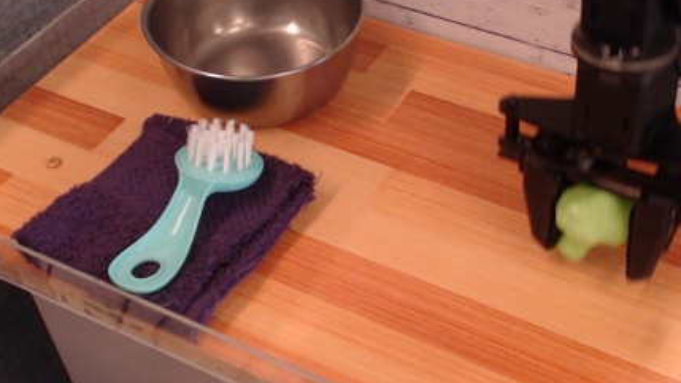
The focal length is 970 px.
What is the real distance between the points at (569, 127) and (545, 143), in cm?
1.6
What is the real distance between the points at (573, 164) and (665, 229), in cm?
4.8
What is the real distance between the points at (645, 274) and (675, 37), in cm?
10.6
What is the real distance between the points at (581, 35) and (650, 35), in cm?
2.7
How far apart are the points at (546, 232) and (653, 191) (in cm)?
5.7
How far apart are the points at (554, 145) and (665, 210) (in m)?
0.057
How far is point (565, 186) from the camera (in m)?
0.436
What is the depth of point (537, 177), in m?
0.415
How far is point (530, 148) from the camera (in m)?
0.415
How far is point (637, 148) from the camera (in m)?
0.384
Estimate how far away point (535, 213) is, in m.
0.429
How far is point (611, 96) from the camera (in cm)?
37.3
